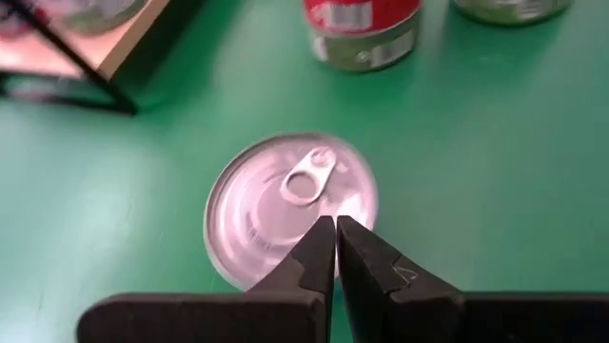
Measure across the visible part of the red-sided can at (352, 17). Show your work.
Actual size ≈ 6.5 cm
Endpoints: (307, 17), (409, 17)
Size in the image = 409 - 307 = 102 px
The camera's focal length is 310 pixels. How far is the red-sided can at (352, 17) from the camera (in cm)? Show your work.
Depth = focal length × actual size / size in the image = 310 × 6.5 / 102 = 19.8 cm
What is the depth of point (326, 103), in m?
0.218
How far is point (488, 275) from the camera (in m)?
0.145
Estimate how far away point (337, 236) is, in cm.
9.2
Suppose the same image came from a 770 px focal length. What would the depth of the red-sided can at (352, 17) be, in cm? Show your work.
Depth = focal length × actual size / size in the image = 770 × 6.5 / 102 = 49.1 cm
